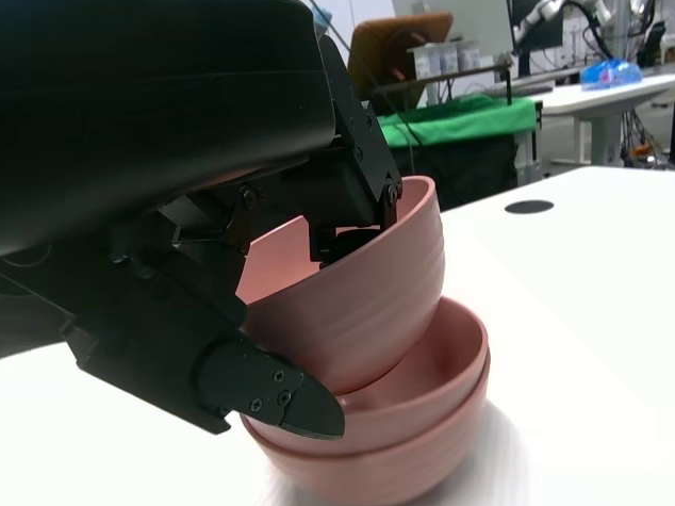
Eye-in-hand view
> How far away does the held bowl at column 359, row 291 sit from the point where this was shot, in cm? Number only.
13.3
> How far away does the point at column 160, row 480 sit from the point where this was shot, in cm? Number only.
23.9
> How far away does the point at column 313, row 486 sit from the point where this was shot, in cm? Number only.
17.6
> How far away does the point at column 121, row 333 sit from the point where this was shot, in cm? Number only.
8.1
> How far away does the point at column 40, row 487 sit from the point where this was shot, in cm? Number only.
25.2
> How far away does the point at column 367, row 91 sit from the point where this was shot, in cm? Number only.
113.5
